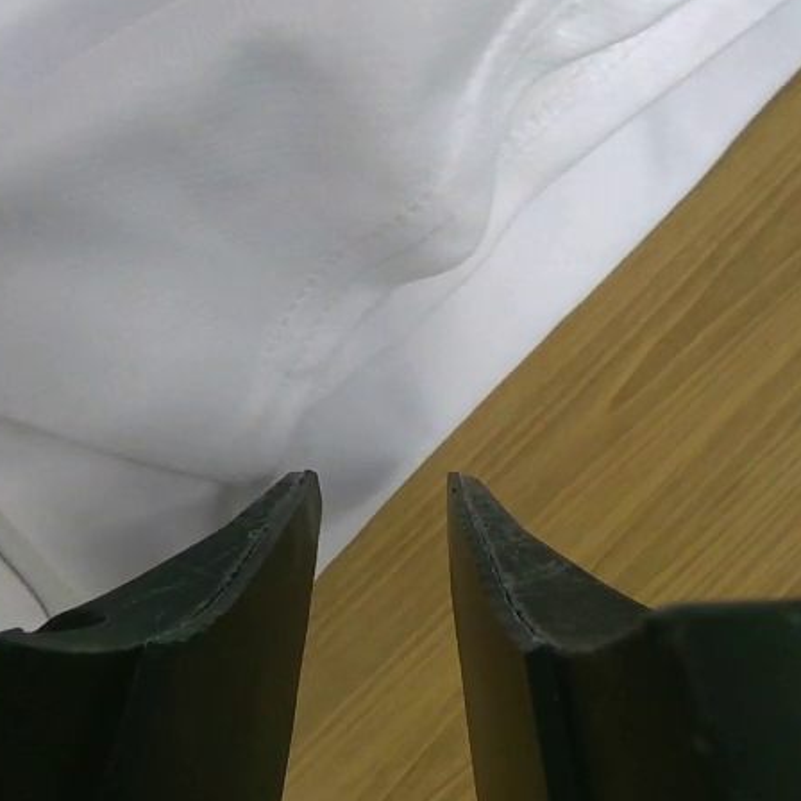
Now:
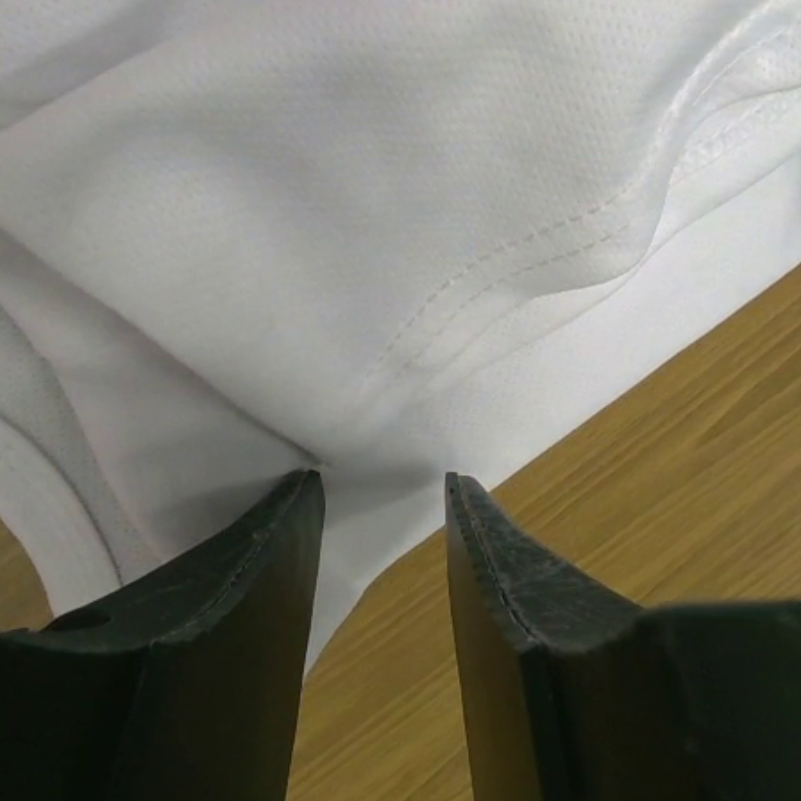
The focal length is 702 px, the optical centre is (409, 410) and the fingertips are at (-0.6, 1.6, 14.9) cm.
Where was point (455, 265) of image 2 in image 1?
[303, 274]
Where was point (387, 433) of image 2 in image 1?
[291, 441]
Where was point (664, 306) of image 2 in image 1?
[532, 277]
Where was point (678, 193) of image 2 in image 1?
[515, 169]
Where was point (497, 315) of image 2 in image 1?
[362, 312]
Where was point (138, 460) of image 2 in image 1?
[41, 512]
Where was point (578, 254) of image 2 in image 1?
[415, 248]
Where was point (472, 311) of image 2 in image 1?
[336, 313]
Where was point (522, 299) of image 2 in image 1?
[380, 294]
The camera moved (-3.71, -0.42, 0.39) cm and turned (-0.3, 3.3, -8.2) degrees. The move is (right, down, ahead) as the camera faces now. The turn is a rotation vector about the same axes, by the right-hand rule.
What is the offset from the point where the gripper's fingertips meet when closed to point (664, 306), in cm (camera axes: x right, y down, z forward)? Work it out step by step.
Match in image 1: (532, 277)
Lens distortion: small
Without the rotation = (532, 277) rotated by (0.3, -3.3, 8.2) degrees = (509, 290)
Parallax in x = 509 - 664 = -155 px
Pixels from centre = 509 - 409 = 100 px
Depth = (focal length * move right - pixels from centre * move ahead) / parallax = (702 * (-3.71) - 100 * 0.39) / (-155) = (-2604.42 - 39) / (-155) = -2643.42 / (-155) = 17.1 cm
Right of the camera = (x - centre x) * depth / focal length = (664 - 409) * 17.1 / 702 = 6.2 cm
Down from the camera = (y - centre y) * depth / focal length = (306 - 410) * 17.1 / 702 = -2.5 cm
From the fingertips = (right, down, depth) - fingertips = (6.2, -2.5, 17.1) - (-0.6, 1.6, 14.9) = (6.8, -4.1, 2.2) cm
Between the fingers? no
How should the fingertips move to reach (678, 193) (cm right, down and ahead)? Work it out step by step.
Match in image 1: (515, 169)
Lens distortion: small
Without the rotation = (515, 169) rotated by (0.3, -3.3, 8.2) degrees = (507, 182)
Parallax in x = 507 - 678 = -171 px
Pixels from centre = 507 - 409 = 98 px
Depth = (focal length * move right - pixels from centre * move ahead) / parallax = (702 * (-3.71) - 98 * 0.39) / (-171) = (-2604.42 - 38.22) / (-171) = -2642.64 / (-171) = 15.5 cm
Right of the camera = (x - centre x) * depth / focal length = (678 - 409) * 15.5 / 702 = 5.9 cm
Down from the camera = (y - centre y) * depth / focal length = (193 - 410) * 15.5 / 702 = -4.8 cm
From the fingertips = (right, down, depth) - fingertips = (5.9, -4.8, 15.5) - (-0.6, 1.6, 14.9) = (6.5, -6.4, 0.6) cm
Between the fingers? no
